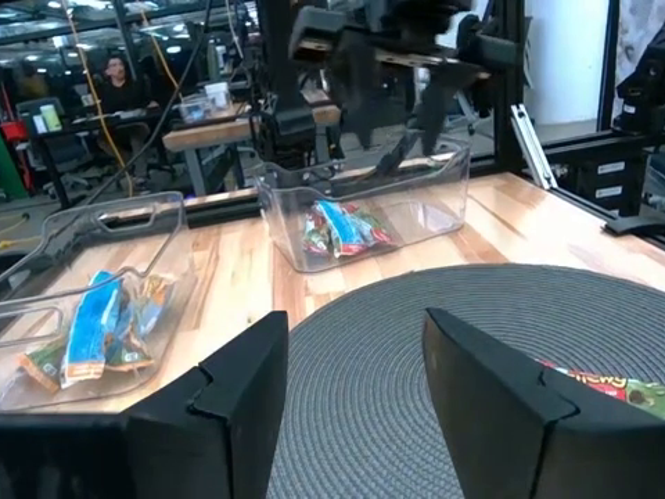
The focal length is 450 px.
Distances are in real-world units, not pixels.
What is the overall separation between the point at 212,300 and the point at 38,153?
11.544 feet

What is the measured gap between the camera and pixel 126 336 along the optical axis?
1.278 feet

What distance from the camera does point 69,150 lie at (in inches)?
133.59

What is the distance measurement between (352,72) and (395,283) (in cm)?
21.3

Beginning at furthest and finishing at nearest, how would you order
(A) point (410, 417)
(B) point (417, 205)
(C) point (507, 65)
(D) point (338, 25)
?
(B) point (417, 205), (C) point (507, 65), (D) point (338, 25), (A) point (410, 417)

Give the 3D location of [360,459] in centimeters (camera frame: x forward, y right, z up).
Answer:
(27.2, 1.7, -12.8)

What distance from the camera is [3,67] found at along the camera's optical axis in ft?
11.281

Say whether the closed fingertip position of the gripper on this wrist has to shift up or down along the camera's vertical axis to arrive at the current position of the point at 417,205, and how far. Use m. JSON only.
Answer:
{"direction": "up", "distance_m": 0.072}

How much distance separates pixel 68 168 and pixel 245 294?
360.1 centimetres

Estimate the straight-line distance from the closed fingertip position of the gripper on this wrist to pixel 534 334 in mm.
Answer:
303

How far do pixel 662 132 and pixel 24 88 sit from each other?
4214mm

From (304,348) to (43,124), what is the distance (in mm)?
3617

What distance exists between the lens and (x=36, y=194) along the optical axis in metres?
3.532

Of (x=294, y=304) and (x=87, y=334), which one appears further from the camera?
(x=294, y=304)

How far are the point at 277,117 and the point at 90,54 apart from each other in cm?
342.5

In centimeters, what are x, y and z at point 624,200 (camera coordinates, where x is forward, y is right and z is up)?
(78.8, 50.5, 8.5)

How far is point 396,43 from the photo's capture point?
36.9 cm

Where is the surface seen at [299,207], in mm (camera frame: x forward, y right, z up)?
(488, -36, 46)

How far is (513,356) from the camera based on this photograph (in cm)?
7.9

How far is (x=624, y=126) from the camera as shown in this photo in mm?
757

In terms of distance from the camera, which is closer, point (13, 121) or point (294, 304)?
point (294, 304)

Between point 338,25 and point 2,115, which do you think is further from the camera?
point 2,115

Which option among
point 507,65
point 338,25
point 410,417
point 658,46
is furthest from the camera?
point 658,46

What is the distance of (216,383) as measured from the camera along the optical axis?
2.68 inches

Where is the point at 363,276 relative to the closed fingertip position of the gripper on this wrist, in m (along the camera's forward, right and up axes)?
(0.390, 0.028, -0.010)

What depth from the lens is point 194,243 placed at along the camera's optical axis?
66.2 centimetres

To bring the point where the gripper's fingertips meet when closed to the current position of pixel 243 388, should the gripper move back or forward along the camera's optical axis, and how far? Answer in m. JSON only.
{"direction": "back", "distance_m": 0.043}
